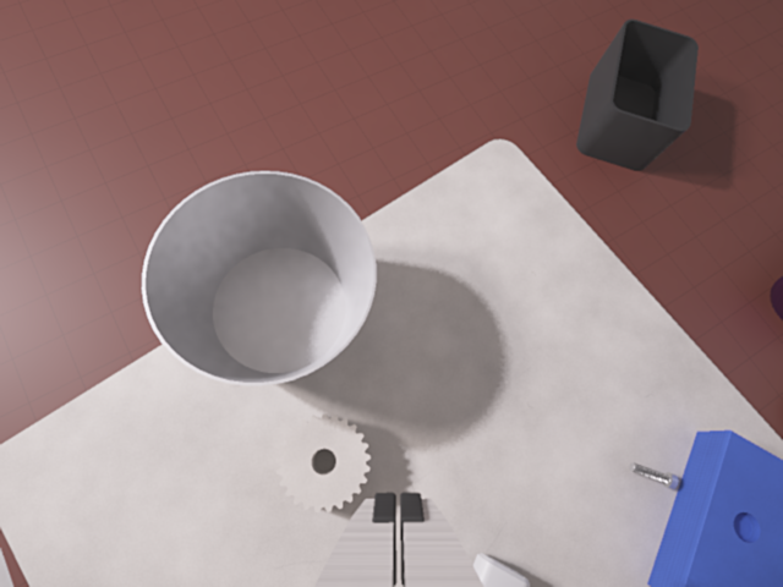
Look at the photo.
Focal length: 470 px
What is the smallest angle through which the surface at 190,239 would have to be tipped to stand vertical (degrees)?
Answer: 12
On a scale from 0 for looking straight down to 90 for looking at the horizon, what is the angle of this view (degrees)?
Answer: 19
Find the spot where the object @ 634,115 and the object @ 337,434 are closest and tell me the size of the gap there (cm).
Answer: 26.9
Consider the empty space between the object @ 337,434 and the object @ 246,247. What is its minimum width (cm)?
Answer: 2.4
